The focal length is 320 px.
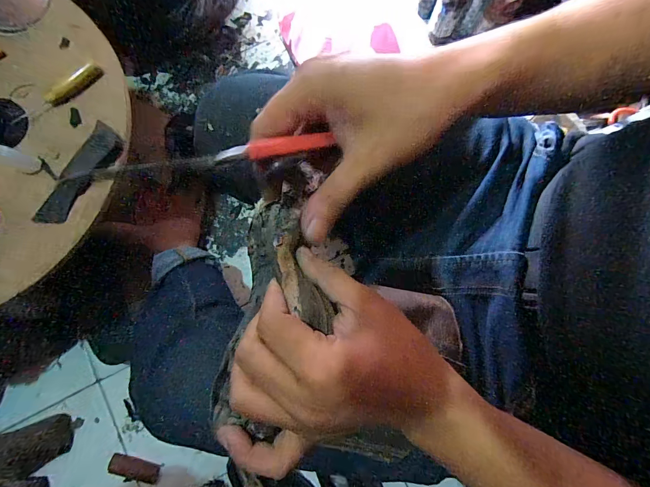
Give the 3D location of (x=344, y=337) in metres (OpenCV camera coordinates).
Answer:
(0.011, 0.054, 0.182)

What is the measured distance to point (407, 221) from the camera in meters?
0.363

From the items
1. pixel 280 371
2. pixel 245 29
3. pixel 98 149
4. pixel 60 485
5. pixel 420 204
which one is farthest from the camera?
pixel 245 29

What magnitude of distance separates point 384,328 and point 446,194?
20.5 cm

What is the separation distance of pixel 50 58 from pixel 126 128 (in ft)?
0.495

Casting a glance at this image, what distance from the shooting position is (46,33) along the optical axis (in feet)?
1.493

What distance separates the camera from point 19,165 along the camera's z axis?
0.429 meters

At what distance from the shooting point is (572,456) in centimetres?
24.5

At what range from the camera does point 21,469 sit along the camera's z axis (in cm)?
66.0

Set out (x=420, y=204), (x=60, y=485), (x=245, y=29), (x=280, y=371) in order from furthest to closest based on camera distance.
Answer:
(x=245, y=29) → (x=60, y=485) → (x=420, y=204) → (x=280, y=371)

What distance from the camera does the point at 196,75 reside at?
2.620 feet

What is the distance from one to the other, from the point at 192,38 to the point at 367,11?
56.4 centimetres

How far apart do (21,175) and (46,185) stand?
0.037 meters

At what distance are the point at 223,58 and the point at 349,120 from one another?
2.581 feet

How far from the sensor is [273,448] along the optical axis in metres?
0.192

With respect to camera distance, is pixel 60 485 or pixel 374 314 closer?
pixel 374 314

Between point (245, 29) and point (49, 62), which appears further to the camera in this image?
point (245, 29)

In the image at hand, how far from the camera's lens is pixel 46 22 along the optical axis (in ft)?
1.482

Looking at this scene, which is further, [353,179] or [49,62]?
[49,62]

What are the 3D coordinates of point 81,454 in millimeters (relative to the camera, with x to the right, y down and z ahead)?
(-512, 444, 674)

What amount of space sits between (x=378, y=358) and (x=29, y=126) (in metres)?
0.556

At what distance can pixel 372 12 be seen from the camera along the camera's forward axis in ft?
3.342

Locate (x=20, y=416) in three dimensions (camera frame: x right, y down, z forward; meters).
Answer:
(-0.647, 0.368, 0.682)
